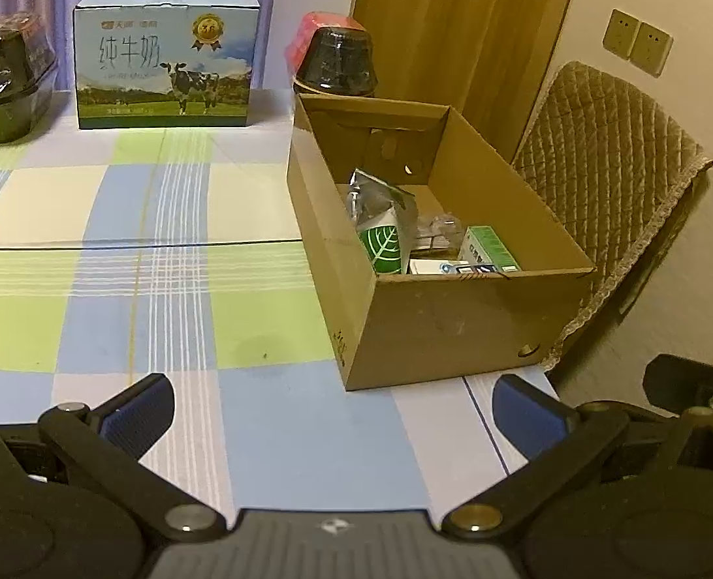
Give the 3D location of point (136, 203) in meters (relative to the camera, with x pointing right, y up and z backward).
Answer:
(-0.267, 0.103, -0.546)

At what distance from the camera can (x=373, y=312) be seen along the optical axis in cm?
34.9

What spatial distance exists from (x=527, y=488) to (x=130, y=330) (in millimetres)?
415

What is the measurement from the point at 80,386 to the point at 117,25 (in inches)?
19.78

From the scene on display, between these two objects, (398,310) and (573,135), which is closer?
(398,310)

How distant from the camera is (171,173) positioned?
1.983 feet

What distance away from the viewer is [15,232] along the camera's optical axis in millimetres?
463

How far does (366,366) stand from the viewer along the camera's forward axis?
1.296 ft

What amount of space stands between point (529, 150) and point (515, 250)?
60.4 centimetres

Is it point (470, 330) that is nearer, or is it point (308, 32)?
point (470, 330)

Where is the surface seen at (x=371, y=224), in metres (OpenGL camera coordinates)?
(0.015, 0.062, -0.461)

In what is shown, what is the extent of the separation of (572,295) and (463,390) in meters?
0.13

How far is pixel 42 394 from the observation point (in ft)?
1.11

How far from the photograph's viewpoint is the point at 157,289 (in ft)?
1.50

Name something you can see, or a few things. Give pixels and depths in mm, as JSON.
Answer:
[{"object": "milk case", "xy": [166, 61], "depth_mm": 613}, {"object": "green carton", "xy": [488, 249], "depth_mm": 511}, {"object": "black pot", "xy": [8, 74], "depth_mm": 503}, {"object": "silver pouch", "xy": [381, 231], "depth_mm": 460}, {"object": "counter", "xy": [37, 211], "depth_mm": 496}]

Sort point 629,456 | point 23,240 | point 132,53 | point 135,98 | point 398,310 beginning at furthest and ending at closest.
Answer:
point 135,98, point 132,53, point 23,240, point 398,310, point 629,456

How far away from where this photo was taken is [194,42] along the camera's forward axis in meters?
0.61

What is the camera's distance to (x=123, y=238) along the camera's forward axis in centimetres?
49.7
